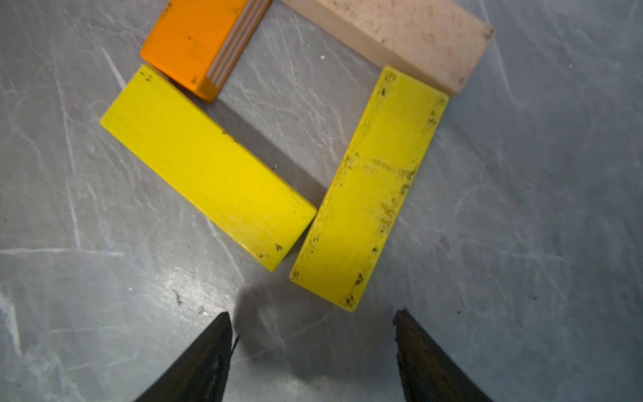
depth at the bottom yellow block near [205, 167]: 8.9 centimetres.
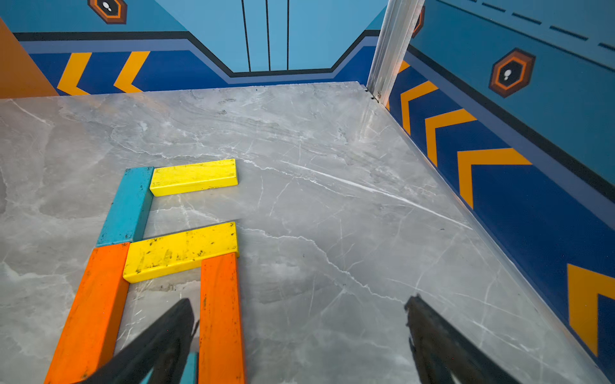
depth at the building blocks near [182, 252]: 18.6 centimetres.
